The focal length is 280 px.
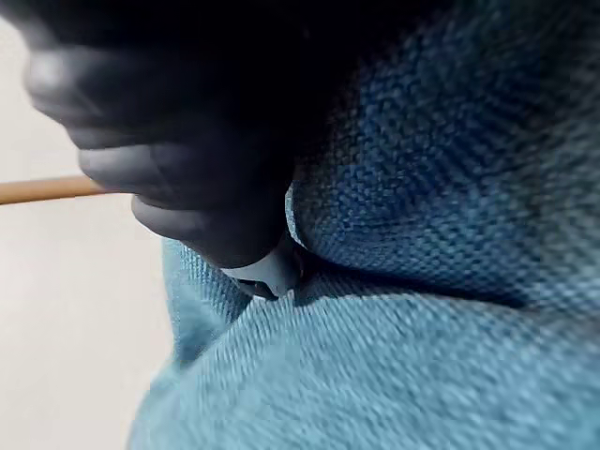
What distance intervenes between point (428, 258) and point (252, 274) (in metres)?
0.05

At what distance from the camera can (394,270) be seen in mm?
71

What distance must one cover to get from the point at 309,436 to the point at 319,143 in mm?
71

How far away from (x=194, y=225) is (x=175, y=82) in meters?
0.03

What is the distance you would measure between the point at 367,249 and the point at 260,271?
33 mm

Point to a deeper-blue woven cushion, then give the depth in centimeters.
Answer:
(449, 188), 5.4 centimeters

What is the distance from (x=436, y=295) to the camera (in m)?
0.07

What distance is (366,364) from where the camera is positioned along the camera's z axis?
0.221 feet

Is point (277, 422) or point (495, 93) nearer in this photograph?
point (495, 93)

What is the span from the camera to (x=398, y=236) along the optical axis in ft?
0.21

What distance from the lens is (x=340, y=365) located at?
0.237 feet

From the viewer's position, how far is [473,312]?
58 millimetres

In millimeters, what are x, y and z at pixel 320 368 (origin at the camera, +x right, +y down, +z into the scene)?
(7, 36, 76)

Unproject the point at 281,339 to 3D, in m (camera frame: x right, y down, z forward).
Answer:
(-0.003, 0.032, 0.088)

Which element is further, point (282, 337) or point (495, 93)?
point (282, 337)

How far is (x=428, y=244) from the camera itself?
0.06 metres

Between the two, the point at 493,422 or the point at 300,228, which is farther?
the point at 300,228

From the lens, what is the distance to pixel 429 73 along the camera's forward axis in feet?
0.15
